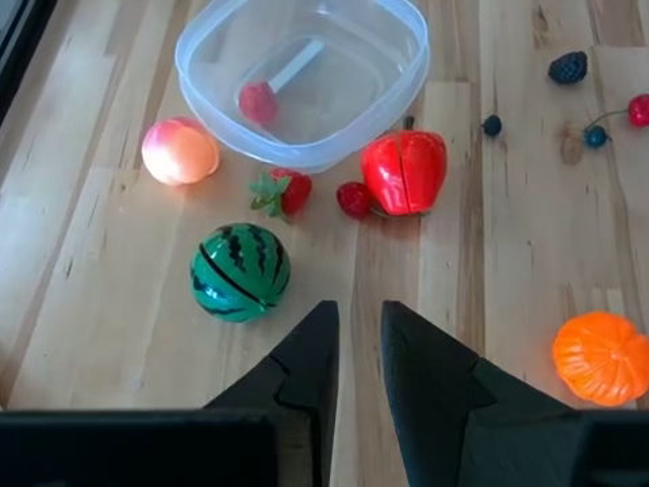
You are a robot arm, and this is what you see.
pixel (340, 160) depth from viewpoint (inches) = 13.3
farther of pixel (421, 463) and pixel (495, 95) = pixel (495, 95)
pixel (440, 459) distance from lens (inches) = 2.7
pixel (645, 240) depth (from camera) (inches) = 11.5
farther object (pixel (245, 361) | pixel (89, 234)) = pixel (89, 234)
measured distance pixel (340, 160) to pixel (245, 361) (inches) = 6.4
